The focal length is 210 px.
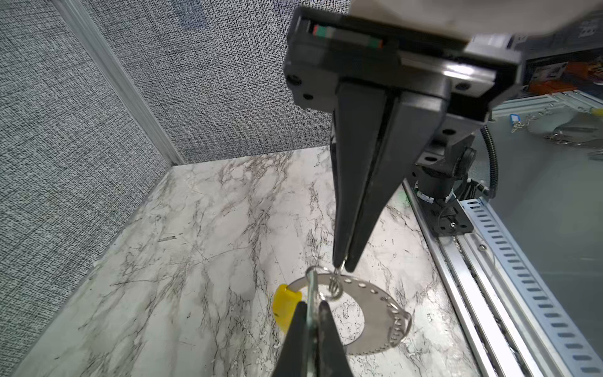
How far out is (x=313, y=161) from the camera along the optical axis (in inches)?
23.82

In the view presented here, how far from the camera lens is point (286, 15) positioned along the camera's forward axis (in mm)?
504

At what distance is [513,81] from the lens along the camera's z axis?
88 millimetres

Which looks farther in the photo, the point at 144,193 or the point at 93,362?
the point at 144,193

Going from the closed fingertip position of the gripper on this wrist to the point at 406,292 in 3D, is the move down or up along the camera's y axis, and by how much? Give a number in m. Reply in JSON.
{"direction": "down", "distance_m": 0.093}

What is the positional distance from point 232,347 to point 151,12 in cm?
70.7

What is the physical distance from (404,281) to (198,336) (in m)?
0.341

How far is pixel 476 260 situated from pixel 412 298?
0.420 ft

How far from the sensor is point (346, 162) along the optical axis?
0.303 feet

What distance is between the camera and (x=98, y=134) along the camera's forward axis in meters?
0.549

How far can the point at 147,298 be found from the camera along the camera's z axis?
15.65 inches

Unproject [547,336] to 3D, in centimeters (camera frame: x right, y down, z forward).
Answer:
(30.2, 16.9, 26.7)

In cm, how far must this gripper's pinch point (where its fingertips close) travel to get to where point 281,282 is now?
30.0

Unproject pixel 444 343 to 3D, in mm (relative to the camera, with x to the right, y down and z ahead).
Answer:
(178, 186, 279)

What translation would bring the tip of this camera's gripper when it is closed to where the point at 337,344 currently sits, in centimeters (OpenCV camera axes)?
(1.0, -0.4, -2.4)

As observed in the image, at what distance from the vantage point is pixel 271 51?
1.814 feet

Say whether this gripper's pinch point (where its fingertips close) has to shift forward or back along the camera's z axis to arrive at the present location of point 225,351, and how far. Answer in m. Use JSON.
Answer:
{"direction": "forward", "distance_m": 0.221}

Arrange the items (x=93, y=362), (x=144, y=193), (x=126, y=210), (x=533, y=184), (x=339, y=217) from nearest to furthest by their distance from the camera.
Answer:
1. (x=339, y=217)
2. (x=93, y=362)
3. (x=533, y=184)
4. (x=126, y=210)
5. (x=144, y=193)

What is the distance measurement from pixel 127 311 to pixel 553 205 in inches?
31.80

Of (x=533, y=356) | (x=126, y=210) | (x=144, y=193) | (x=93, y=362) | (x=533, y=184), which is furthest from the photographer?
(x=144, y=193)

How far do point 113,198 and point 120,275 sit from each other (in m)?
0.233

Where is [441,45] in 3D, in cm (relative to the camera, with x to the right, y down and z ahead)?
(5.4, -5.7, 8.7)

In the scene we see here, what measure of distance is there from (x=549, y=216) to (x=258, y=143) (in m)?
0.734

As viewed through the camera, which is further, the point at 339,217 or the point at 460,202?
the point at 460,202

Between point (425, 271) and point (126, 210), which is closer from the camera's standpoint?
point (425, 271)

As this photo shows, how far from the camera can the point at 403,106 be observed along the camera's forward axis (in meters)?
0.084

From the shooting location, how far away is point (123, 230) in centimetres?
54.0
